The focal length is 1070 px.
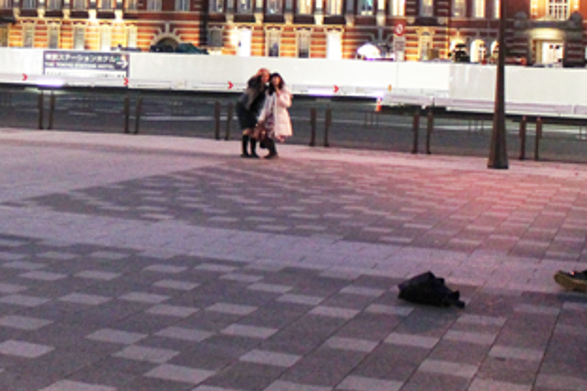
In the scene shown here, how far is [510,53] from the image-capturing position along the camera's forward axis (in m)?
71.2

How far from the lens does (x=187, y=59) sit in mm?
43956

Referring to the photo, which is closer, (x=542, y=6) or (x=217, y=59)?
(x=217, y=59)

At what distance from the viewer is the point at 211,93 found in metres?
44.1

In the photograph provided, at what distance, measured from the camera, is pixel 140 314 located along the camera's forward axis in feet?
24.6

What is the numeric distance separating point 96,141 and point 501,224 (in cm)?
1108

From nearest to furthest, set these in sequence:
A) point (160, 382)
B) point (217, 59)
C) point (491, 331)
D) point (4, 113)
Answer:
point (160, 382), point (491, 331), point (4, 113), point (217, 59)

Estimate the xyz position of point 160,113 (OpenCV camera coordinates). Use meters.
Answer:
(-4.08, -2.51, 32.79)

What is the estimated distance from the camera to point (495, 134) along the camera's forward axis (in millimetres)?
18474

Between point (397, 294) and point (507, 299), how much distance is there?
0.85 m

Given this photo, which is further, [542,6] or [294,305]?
[542,6]

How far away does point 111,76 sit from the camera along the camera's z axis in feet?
147

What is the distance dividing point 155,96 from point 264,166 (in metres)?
26.9

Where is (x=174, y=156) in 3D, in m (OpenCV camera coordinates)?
(-2.09, -0.68, 18.75)

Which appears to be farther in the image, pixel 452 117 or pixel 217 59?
pixel 217 59

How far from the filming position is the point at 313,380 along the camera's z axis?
613 cm

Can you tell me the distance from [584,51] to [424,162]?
5391cm

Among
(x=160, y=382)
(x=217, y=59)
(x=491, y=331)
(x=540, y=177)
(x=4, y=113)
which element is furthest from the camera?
(x=217, y=59)

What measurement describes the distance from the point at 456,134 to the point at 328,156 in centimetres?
910

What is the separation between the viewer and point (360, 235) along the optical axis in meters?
11.1

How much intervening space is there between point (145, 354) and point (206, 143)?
15495mm

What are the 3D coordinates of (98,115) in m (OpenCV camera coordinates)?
(-5.55, -2.28, 30.40)

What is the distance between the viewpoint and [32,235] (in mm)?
10433
